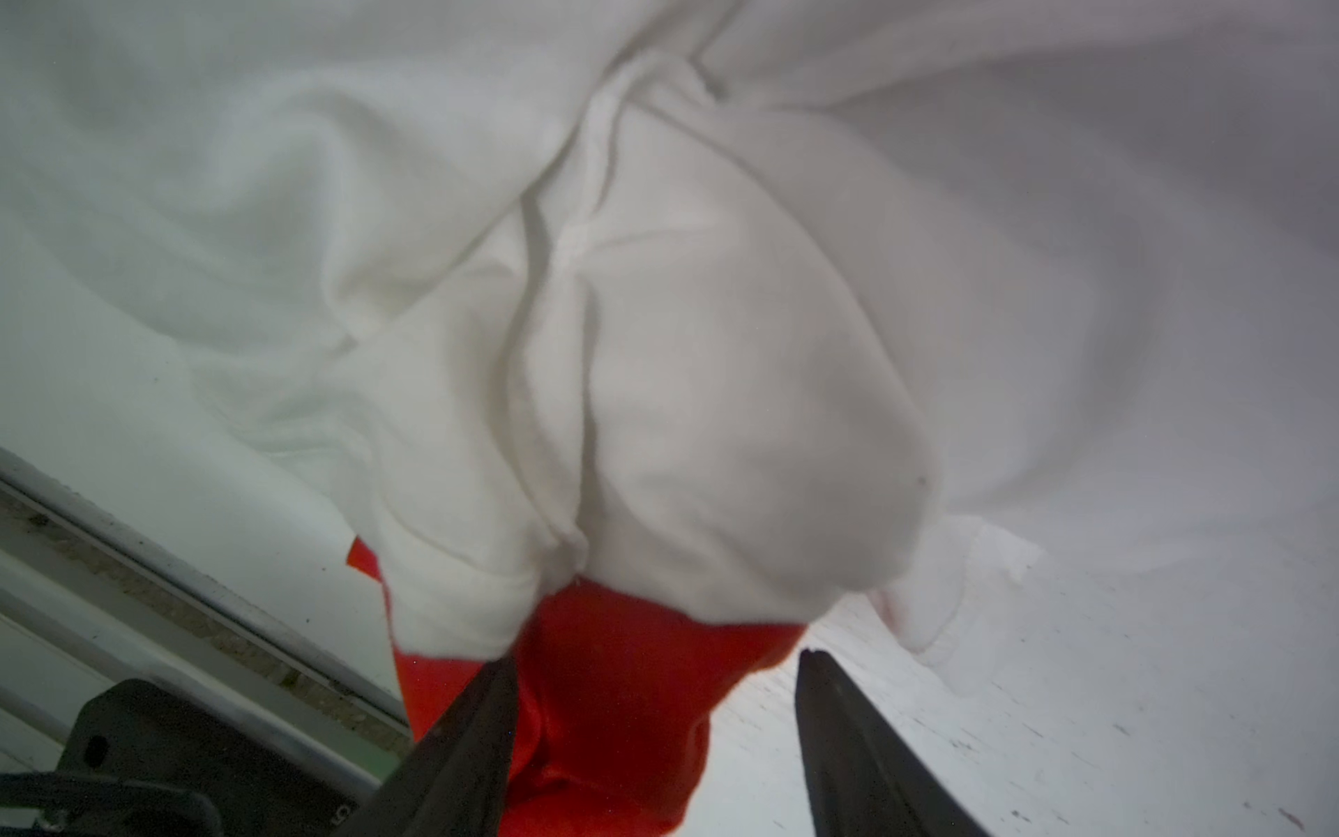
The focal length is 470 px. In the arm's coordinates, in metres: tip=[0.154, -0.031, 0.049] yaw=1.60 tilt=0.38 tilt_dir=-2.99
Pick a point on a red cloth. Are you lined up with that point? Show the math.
Red cloth: at (630, 672)
Where the gripper would land: (656, 684)
Gap right in the image: about -0.005 m
Gap up in the image: about 0.009 m
Image right, in the arm's axes = (cos(yaw), sin(yaw)) = (cos(1.60), sin(1.60)) = (-0.029, 1.000)
Image up, in the arm's axes = (-sin(yaw), cos(yaw)) = (-1.000, -0.029)
Move = gap right * image right + gap up * image up = -0.005 * (-0.029, 1.000) + 0.009 * (-1.000, -0.029) = (-0.009, -0.005) m
New position = tip + move = (0.154, -0.031) + (-0.009, -0.005) = (0.145, -0.036) m
Distance to move = sqrt((-0.009)^2 + (-0.005)^2) = 0.010 m
Lined up (within 0.02 m)? 0.010 < 0.02, so yes
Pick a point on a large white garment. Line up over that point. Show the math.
Large white garment: at (741, 309)
Where the gripper would land: (656, 684)
Gap right in the image: about 0.014 m
Gap up in the image: about 0.067 m
Image right, in the arm's axes = (cos(yaw), sin(yaw)) = (cos(1.60), sin(1.60)) = (-0.029, 1.000)
Image up, in the arm's axes = (-sin(yaw), cos(yaw)) = (-1.000, -0.029)
Move = gap right * image right + gap up * image up = 0.014 * (-0.029, 1.000) + 0.067 * (-1.000, -0.029) = (-0.067, 0.012) m
New position = tip + move = (0.154, -0.031) + (-0.067, 0.012) = (0.087, -0.019) m
Distance to move = sqrt((-0.067)^2 + 0.012^2) = 0.068 m
Lined up before moving (within 0.02 m)? 0.068 >= 0.02, so no
